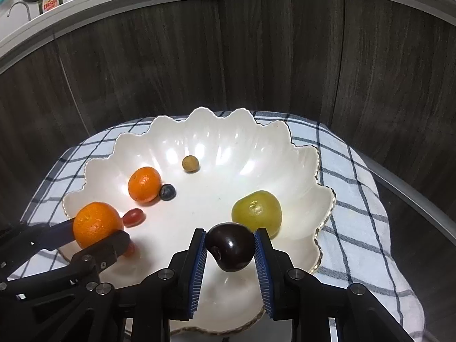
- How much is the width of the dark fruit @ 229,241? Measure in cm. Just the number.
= 2.4
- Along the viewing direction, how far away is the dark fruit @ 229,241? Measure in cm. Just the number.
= 10.5
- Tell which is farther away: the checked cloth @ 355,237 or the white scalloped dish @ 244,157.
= white scalloped dish
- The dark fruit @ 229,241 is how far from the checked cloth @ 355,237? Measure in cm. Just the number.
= 16.5
